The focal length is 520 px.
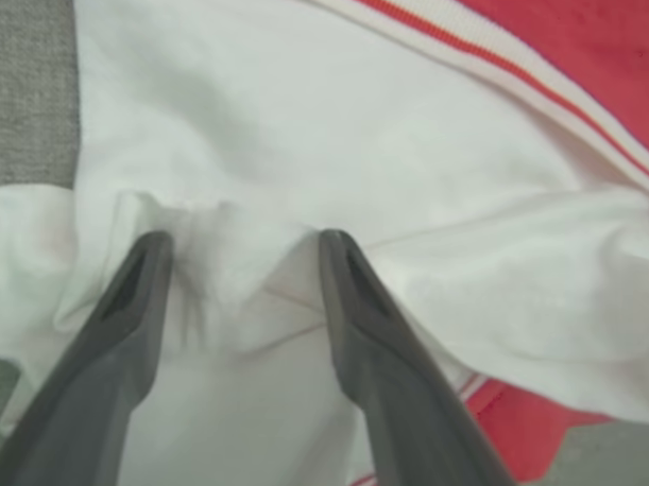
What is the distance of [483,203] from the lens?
0.476 feet

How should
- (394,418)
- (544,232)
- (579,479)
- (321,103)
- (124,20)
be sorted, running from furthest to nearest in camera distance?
1. (579,479)
2. (544,232)
3. (321,103)
4. (124,20)
5. (394,418)

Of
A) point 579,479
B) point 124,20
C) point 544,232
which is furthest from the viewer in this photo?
point 579,479

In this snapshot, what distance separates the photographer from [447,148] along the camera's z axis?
0.456ft

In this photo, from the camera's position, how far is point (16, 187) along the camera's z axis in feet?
0.290

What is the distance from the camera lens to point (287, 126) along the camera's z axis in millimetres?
114

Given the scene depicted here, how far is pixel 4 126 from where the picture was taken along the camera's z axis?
0.089 m

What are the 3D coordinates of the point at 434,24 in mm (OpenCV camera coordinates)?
(28, -55, 135)

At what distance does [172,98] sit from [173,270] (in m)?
0.036

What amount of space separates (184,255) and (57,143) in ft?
0.111

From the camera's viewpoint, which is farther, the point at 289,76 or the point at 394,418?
the point at 289,76

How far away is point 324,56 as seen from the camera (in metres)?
0.121

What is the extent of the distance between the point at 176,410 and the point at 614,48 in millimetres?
161

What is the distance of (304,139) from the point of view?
4.59 inches

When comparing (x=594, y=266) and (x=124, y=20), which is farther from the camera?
(x=594, y=266)

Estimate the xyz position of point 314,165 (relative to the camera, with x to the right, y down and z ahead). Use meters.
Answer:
(-0.002, -0.018, 0.118)

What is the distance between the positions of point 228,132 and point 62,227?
0.130 ft

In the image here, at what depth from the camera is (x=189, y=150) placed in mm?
106

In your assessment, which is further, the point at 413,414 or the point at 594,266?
the point at 594,266

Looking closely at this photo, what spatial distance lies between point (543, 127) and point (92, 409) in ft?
0.450

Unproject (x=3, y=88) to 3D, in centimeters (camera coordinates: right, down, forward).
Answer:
(-6.1, -3.0, 8.9)

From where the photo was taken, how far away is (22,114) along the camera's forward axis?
3.57 inches
